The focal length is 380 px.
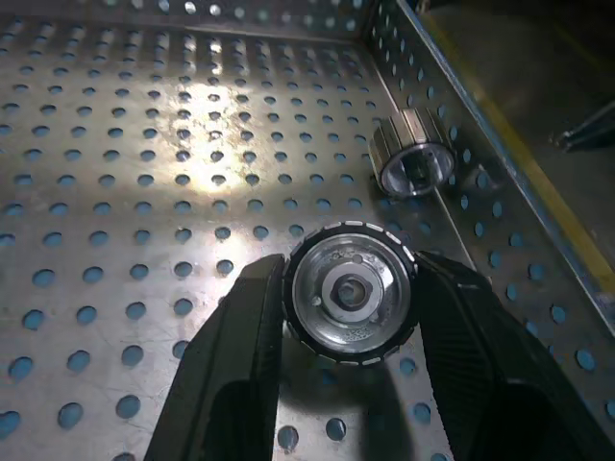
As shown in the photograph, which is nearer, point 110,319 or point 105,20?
point 110,319

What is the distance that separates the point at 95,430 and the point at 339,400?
0.235ft

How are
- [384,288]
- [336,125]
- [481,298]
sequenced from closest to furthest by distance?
[481,298] → [384,288] → [336,125]

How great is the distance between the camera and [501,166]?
0.15 m

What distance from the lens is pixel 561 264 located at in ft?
0.42

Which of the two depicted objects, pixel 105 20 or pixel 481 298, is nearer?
pixel 481 298

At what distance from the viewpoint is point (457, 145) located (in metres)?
0.18

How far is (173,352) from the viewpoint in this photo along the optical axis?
121 mm

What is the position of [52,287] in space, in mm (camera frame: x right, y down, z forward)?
(-86, 18, 125)

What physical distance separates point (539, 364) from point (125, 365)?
0.363 feet

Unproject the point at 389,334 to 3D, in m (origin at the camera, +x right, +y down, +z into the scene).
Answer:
(0.023, 0.028, 0.105)

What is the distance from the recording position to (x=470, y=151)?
0.550 feet

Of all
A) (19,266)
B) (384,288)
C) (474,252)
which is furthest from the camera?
(474,252)

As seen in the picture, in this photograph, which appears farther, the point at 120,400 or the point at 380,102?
the point at 380,102

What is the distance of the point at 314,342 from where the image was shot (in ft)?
0.34

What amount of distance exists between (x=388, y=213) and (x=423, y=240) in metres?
0.02

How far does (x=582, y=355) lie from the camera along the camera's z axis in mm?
120

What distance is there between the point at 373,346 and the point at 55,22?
24.9 cm

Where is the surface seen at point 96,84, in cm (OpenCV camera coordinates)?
(-10.9, -7.7, 19.0)

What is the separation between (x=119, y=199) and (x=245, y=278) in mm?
89

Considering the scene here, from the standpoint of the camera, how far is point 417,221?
0.582ft

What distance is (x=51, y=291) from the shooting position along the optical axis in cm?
12.4

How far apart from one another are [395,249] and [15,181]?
0.15 m
